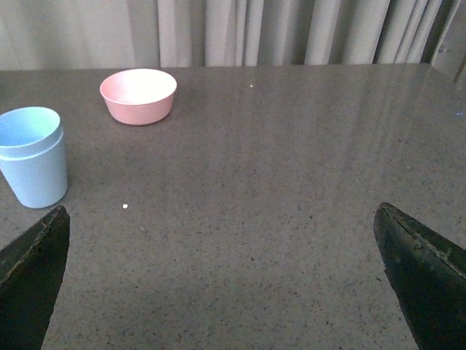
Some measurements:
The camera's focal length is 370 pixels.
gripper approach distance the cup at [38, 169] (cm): 23.8
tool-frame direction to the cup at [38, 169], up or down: down
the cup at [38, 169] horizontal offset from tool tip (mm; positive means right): -168
